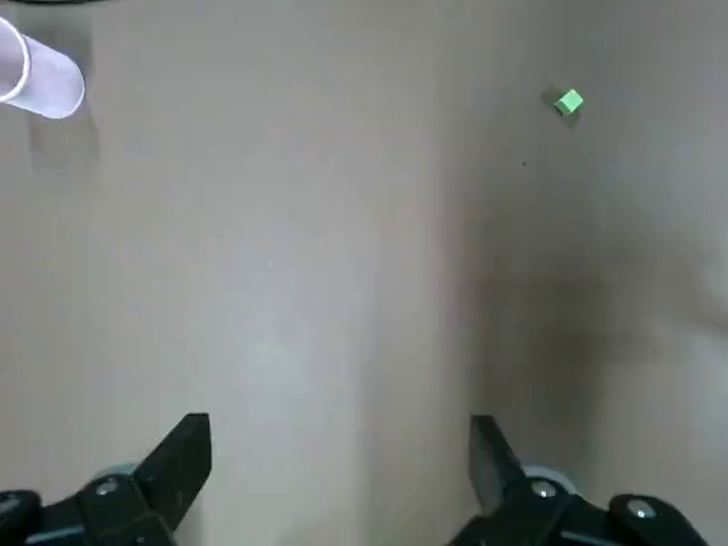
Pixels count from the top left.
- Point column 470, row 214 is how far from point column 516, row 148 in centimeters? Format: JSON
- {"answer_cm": 10}
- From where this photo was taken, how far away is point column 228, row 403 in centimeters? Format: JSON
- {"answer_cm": 61}
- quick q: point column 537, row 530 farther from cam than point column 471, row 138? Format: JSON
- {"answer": false}
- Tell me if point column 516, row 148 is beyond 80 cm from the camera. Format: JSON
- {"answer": false}
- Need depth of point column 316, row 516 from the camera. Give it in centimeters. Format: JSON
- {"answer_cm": 63}
